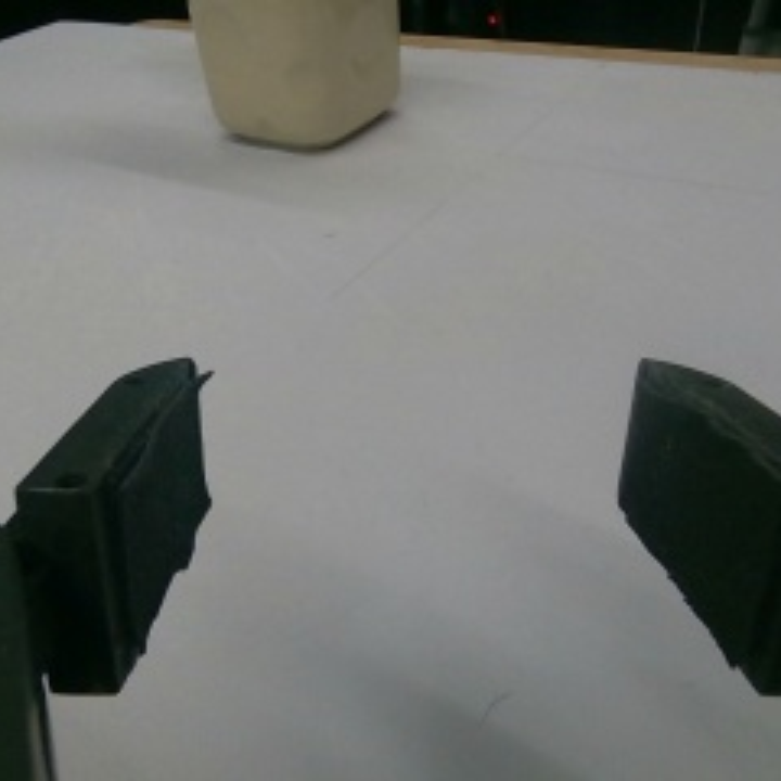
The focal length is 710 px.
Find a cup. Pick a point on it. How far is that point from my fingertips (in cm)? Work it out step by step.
Where the fingertips would meet: at (412, 431), depth ≈ 11.2 cm
Cup: at (301, 63), depth ≈ 31.1 cm
Forward = object depth − fingertip depth = 31.1 − 11.2 = 19.9 cm
Right of the fingertips ≈ -3.3 cm
Down from the fingertips ≈ -15.1 cm
Total distance = √(forward² + right² + down²) = √(19.9² + (-3.3)² + (-15.1)²) = 25.2 cm
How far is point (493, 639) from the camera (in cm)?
14.0
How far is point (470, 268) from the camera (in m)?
0.246
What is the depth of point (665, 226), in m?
0.256
